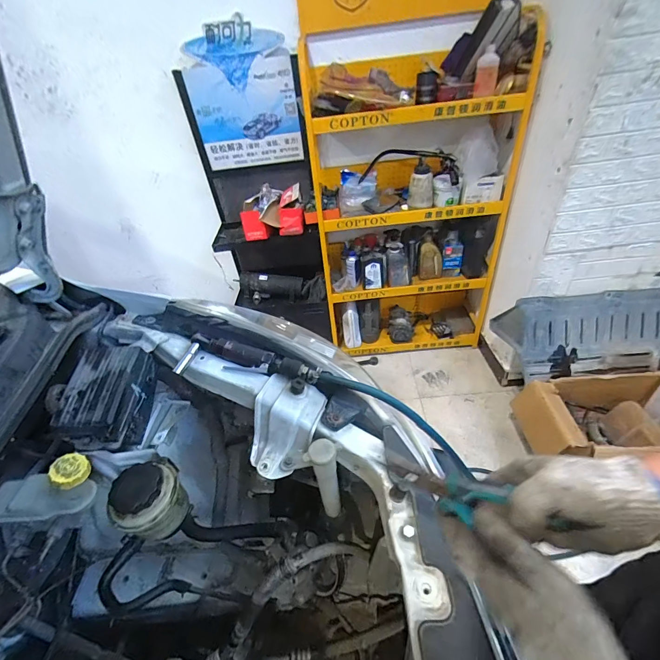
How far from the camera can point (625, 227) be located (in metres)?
1.279

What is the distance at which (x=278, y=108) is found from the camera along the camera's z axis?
1448mm

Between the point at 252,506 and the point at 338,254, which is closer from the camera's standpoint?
the point at 252,506

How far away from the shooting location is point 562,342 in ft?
4.798

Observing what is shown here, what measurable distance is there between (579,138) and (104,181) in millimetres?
1965

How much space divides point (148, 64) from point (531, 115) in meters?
1.527

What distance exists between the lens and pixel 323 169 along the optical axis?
1.687m

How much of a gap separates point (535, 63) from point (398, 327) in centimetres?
126.4

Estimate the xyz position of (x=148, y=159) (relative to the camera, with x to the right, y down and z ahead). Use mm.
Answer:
(-855, -802, 1642)

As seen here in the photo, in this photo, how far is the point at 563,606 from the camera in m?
0.258

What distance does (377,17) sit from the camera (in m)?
1.344

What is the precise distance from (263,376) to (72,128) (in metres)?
1.671

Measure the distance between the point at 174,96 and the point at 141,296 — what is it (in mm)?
1253

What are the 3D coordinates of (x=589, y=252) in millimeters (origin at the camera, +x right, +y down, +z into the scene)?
(995, -299, 1340)

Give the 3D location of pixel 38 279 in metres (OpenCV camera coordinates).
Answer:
(-0.497, -0.086, 0.595)

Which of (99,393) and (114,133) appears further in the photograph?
(114,133)

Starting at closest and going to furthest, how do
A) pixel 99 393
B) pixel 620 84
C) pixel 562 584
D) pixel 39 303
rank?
pixel 562 584
pixel 99 393
pixel 39 303
pixel 620 84

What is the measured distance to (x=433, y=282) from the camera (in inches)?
69.50

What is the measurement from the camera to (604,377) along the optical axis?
4.824 ft

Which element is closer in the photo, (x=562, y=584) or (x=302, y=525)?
(x=562, y=584)

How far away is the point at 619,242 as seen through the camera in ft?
4.320

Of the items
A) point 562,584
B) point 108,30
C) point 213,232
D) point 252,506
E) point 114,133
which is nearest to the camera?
point 562,584

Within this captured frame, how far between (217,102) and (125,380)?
1.342 meters
